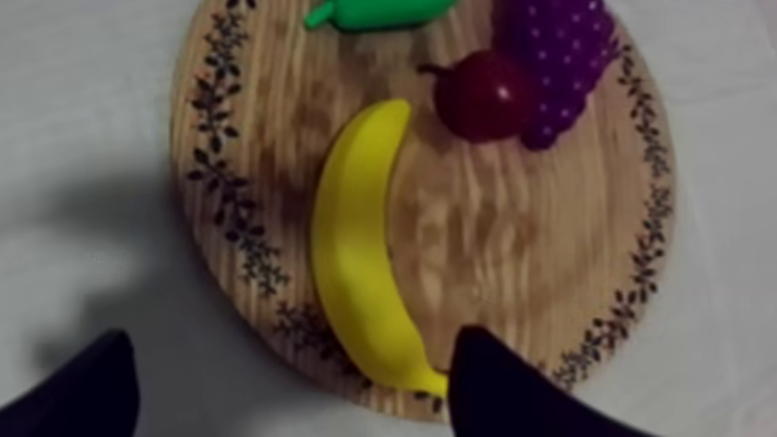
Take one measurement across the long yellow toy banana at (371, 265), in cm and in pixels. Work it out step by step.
Physical size ≈ 12.1 cm
Edges: (352, 120), (388, 385)
Apparent size = √((388 - 352)² + (385 - 120)²) = 267 px
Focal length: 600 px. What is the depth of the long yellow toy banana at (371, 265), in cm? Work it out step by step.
Distance from the camera = focal length × physical size / apparent size = 600 × 12.1 / 267 = 27.2 cm
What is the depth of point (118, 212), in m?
0.269
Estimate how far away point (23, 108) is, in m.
0.264
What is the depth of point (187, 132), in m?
0.270
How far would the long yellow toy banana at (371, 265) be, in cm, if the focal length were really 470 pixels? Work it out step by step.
Distance from the camera = focal length × physical size / apparent size = 470 × 12.1 / 267 = 21.3 cm
